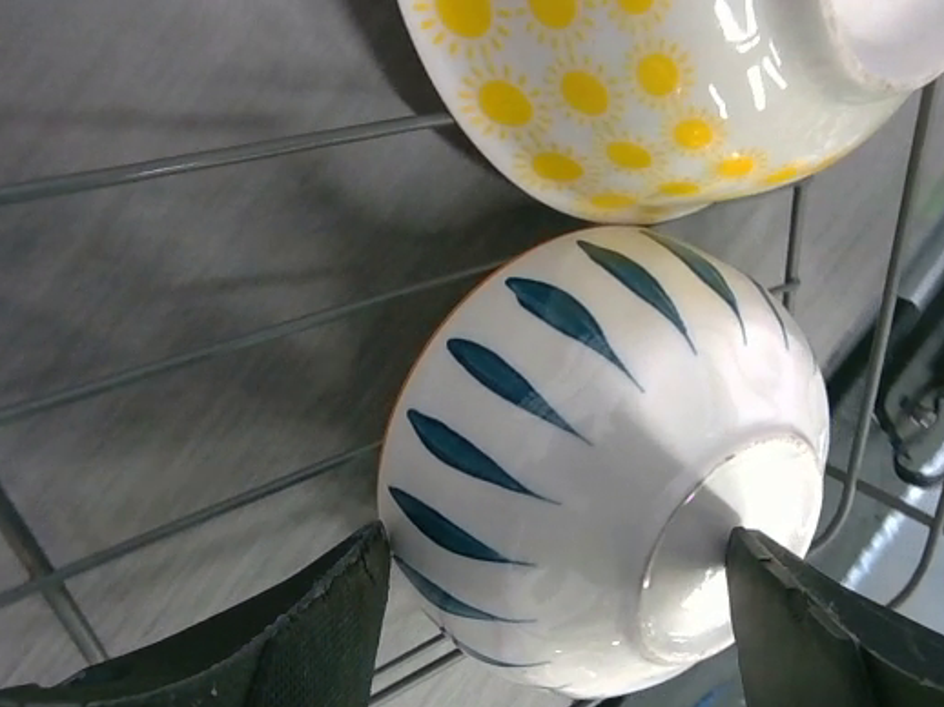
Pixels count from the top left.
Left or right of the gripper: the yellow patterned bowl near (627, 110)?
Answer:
With the gripper as reference, the yellow patterned bowl near (627, 110) sits to the right.
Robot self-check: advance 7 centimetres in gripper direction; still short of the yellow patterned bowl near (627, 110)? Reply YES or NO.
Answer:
NO
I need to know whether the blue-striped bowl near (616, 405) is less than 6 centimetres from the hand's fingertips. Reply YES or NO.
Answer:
YES
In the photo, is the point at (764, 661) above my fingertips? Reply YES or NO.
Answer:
NO.
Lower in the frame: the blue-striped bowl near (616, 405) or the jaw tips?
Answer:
In the frame, the jaw tips appear lower than the blue-striped bowl near (616, 405).
